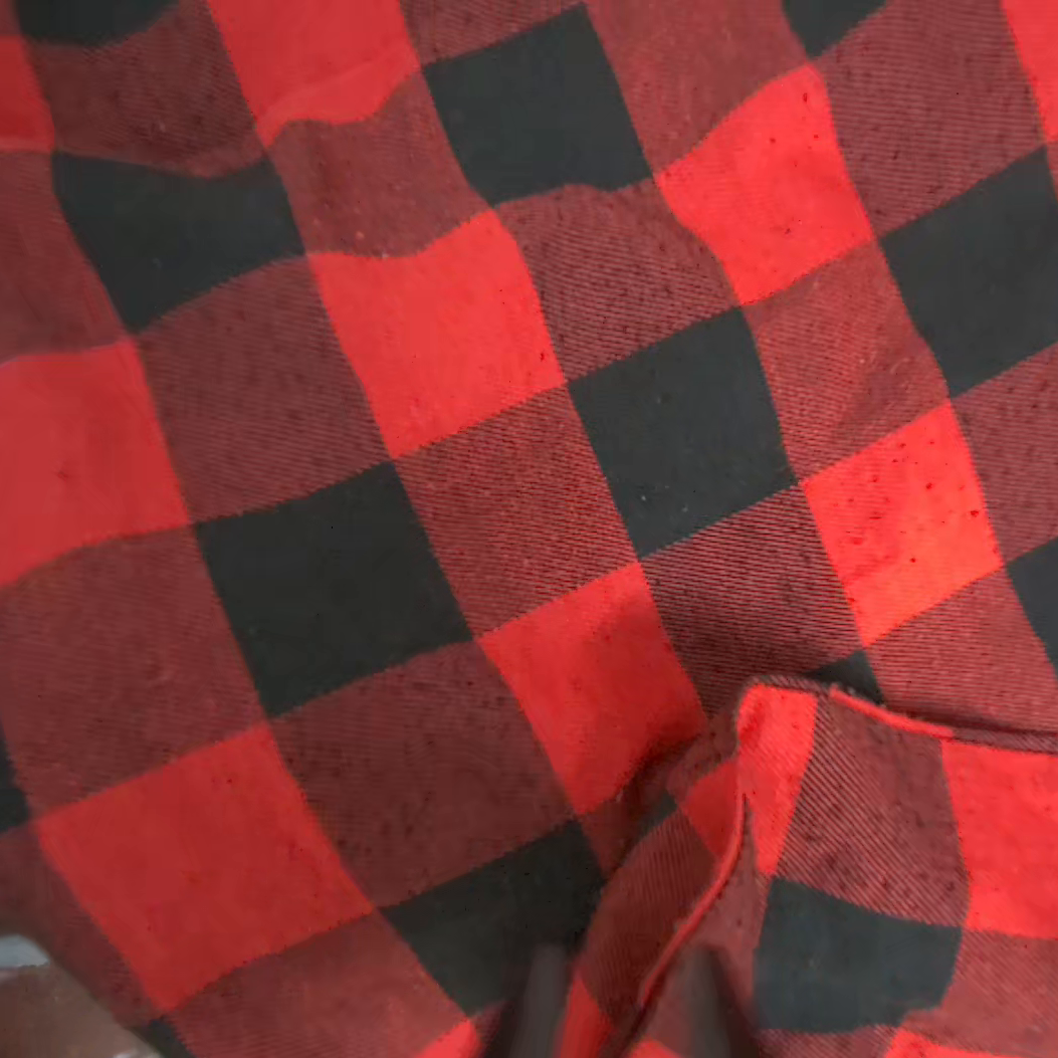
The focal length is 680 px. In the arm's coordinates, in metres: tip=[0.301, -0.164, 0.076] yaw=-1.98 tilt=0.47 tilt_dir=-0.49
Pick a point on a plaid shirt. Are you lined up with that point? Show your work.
Plaid shirt: at (303, 404)
Spot straight below the gripper: (608, 850)
Offset right in the image ≈ -0.061 m
Offset up in the image ≈ 0.087 m
Image right, in the arm's axes = (cos(yaw), sin(yaw)) = (cos(-1.98), sin(-1.98)) = (-0.398, -0.917)
Image up, in the arm's axes = (-sin(yaw), cos(yaw)) = (0.917, -0.398)
Move = offset right · image right + offset up · image up = -0.061 · (-0.398, -0.917) + 0.087 · (0.917, -0.398) = (0.104, 0.021) m
New position = tip + move = (0.301, -0.164) + (0.104, 0.021) = (0.405, -0.143) m
Length of the move = √(0.104² + 0.021²) = 0.106 m
Lined up (within 0.02 m)? 0.106 ≥ 0.02, so no
